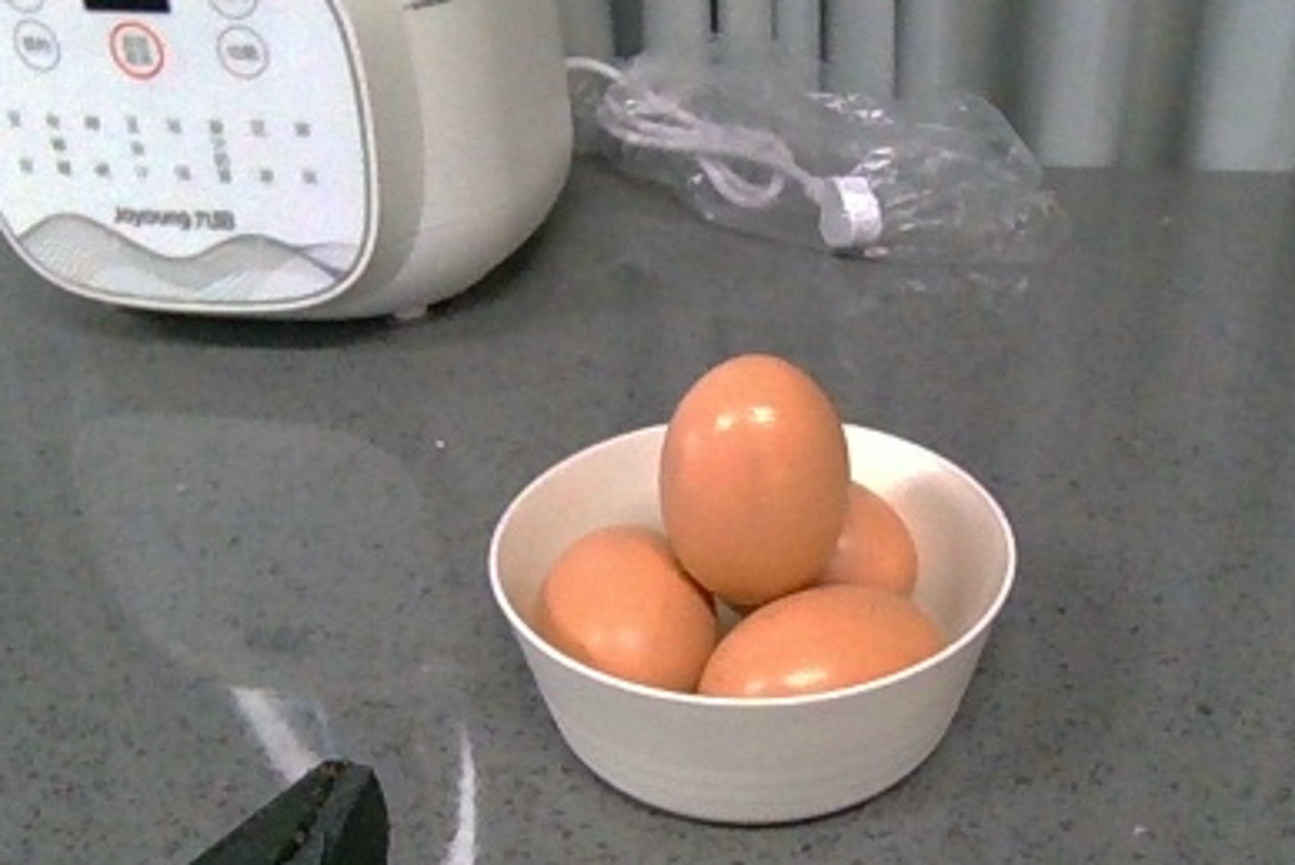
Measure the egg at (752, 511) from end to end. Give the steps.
Physical size ~ 5.6 cm
Edges: (752, 355), (752, 606)
Size in the image = 606 - 355 = 251 px
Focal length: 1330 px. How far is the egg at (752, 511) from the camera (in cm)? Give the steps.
Distance from the camera = focal length * physical size / size in the image = 1330 * 5.6 / 251 = 29.7 cm
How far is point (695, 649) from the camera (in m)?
0.30
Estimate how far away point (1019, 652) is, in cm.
34.4
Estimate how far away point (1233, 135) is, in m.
0.72
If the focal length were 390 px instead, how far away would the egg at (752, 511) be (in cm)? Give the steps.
Distance from the camera = focal length * physical size / size in the image = 390 * 5.6 / 251 = 8.7 cm
